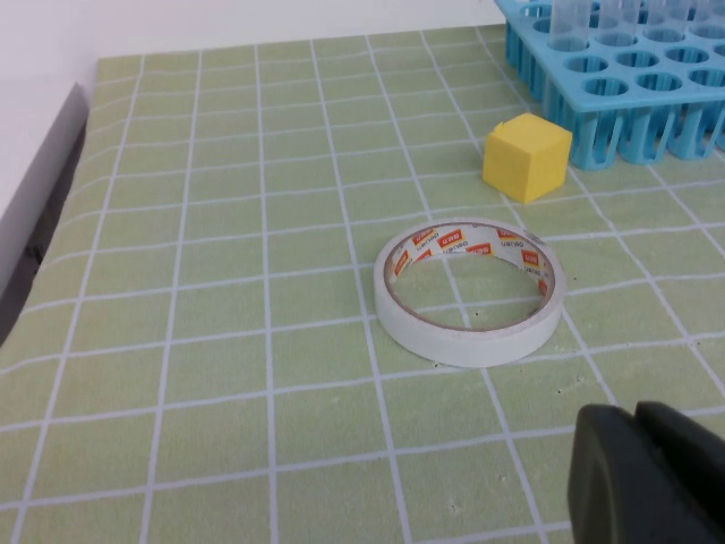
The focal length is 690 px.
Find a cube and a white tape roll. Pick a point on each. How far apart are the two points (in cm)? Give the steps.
Cube: at (527, 147), depth ≈ 42.4 cm
White tape roll: at (471, 348), depth ≈ 32.8 cm
Offset in the image plane ≈ 12.4 cm
Depth offset = 42.4 - 32.8 = 9.6 cm
Distance = √(offset in the image plane² + depth offset²) = √(12.4² + 9.6²) = 15.7 cm
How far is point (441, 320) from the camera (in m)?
0.36
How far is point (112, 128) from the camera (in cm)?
55.0
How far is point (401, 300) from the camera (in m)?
0.38
